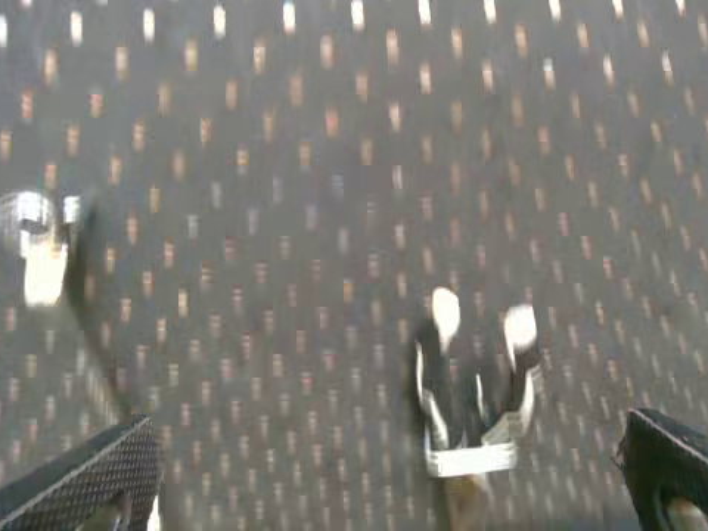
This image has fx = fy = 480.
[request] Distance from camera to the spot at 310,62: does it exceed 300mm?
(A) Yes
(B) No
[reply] (B)
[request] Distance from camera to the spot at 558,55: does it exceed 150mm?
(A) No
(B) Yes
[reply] (B)
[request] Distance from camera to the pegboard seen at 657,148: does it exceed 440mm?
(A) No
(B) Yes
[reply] (A)
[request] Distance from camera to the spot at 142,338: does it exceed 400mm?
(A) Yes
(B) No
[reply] (B)
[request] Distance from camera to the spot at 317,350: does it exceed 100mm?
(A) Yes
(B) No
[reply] (A)
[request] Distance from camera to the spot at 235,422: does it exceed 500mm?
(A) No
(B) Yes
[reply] (A)
